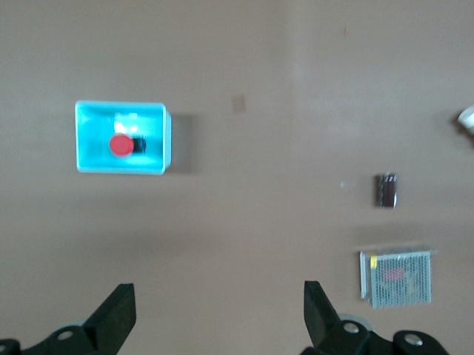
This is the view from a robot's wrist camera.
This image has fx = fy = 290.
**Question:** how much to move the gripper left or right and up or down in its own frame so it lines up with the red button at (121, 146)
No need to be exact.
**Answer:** left: 175 millimetres, then up: 90 millimetres

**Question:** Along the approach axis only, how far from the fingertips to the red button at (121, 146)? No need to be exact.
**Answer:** 293 millimetres

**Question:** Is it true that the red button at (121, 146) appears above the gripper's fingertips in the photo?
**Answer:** yes

